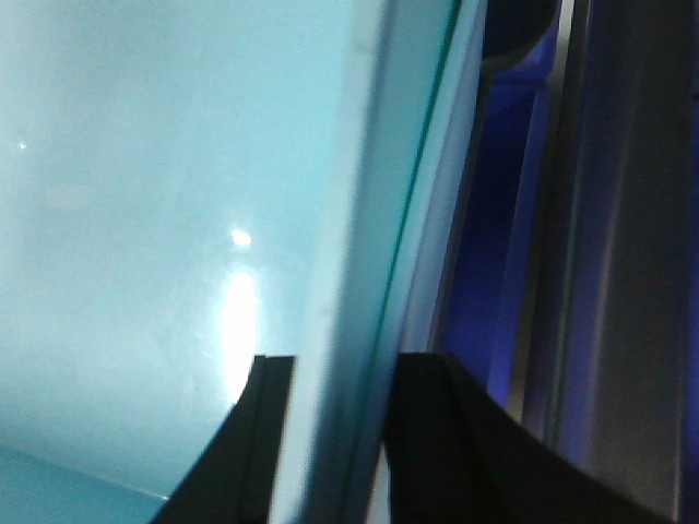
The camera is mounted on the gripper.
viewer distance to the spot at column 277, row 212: 201 mm
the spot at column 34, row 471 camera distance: 204 mm
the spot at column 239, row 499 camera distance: 69 mm
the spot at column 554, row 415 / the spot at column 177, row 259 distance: 151 mm
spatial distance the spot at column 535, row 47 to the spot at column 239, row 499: 224 mm
